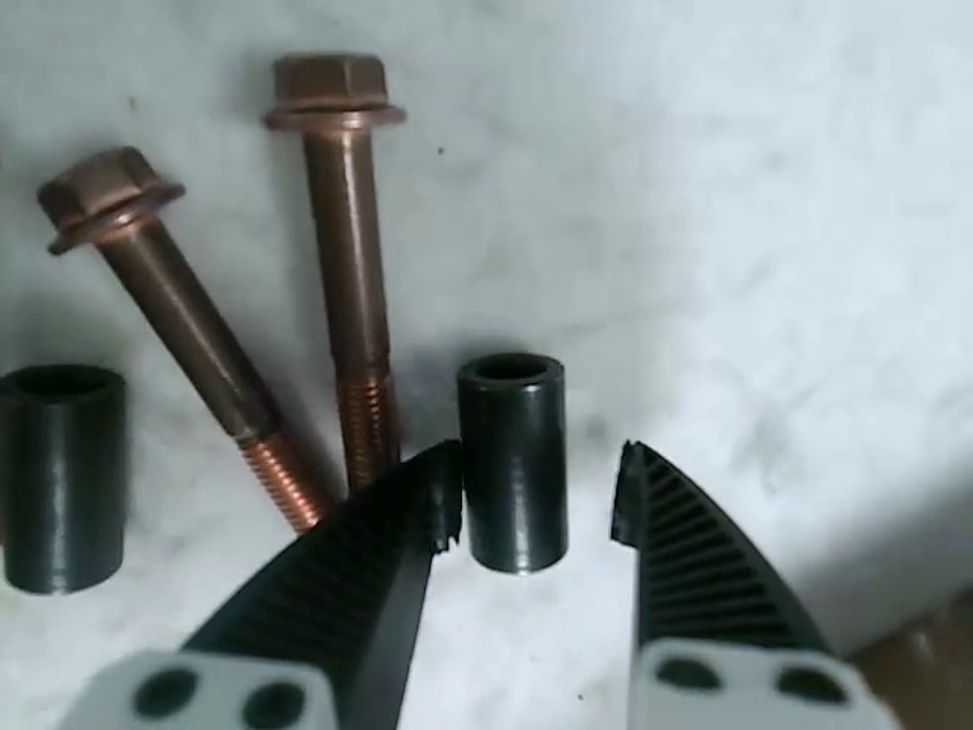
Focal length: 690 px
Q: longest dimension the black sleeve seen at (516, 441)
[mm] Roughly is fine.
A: 37
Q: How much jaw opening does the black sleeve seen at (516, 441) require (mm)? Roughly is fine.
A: 17
